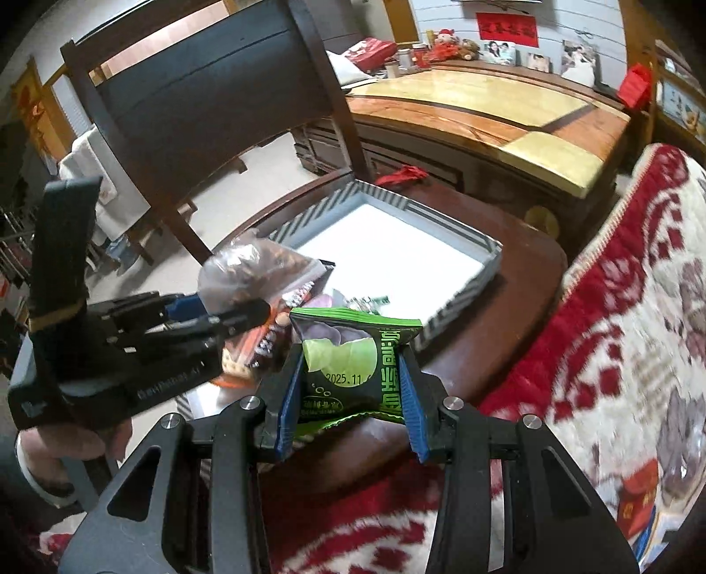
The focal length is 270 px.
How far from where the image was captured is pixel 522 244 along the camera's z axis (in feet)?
0.843

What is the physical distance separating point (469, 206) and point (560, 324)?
7.33 inches

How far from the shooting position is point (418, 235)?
31.0 centimetres

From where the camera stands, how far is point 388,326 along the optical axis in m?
0.121

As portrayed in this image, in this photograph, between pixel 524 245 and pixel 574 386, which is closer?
pixel 574 386

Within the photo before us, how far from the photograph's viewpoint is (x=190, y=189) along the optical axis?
344mm

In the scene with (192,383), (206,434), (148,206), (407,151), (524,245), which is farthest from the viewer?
(148,206)

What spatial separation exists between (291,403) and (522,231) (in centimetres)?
30.6

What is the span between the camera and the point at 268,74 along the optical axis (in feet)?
1.005

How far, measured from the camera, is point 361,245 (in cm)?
32.6

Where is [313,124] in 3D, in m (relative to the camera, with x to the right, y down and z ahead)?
(-0.165, -0.742, 1.059)

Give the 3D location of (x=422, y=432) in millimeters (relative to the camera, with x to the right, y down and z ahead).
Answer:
(22, 43, 72)

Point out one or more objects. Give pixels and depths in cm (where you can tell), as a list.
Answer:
- green snack packet (353,353): 11.3 cm
- red-and-white floral blanket (617,331)

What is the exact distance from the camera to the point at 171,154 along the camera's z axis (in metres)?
0.299

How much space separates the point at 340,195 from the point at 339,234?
59 mm

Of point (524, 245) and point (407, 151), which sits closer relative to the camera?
point (524, 245)

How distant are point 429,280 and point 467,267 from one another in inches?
1.72

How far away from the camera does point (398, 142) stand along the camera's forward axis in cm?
65.4
